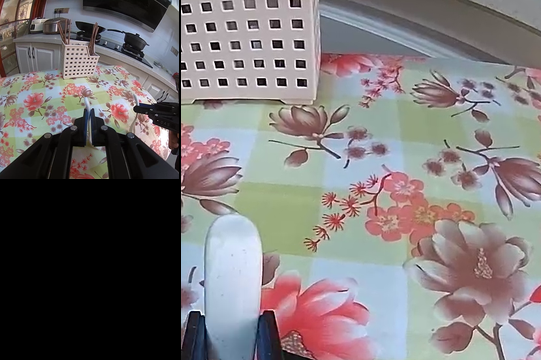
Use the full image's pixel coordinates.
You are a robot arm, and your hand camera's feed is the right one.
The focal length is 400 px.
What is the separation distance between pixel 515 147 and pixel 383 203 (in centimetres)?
13.9

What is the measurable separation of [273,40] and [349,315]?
8.21 inches

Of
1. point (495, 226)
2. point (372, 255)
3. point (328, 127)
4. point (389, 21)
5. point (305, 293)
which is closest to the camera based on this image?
point (305, 293)

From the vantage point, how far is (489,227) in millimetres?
260

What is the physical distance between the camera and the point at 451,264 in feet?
0.772

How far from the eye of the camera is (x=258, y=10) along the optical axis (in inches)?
10.72

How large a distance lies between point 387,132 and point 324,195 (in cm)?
8.6

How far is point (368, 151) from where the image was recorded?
0.987 feet

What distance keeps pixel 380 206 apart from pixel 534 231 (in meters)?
0.111

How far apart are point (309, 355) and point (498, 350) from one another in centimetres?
10.4

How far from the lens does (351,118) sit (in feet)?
1.076

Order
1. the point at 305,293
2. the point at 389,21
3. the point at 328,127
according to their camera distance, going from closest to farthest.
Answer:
the point at 305,293 → the point at 328,127 → the point at 389,21

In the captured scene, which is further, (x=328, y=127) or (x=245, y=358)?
(x=328, y=127)

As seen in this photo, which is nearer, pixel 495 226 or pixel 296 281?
pixel 296 281

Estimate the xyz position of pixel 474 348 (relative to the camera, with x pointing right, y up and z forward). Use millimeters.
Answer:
(66, -86, 199)

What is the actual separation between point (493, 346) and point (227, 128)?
0.250 m

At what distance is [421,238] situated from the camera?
0.248 meters

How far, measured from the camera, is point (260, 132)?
1.012 feet

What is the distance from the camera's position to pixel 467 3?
0.443 metres

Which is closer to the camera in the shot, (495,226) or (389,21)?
(495,226)

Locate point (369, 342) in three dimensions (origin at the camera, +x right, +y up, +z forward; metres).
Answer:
(0.007, -0.082, 0.196)

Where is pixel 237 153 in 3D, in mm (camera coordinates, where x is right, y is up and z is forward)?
(-91, 20, 289)

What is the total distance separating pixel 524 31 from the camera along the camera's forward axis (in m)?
0.410
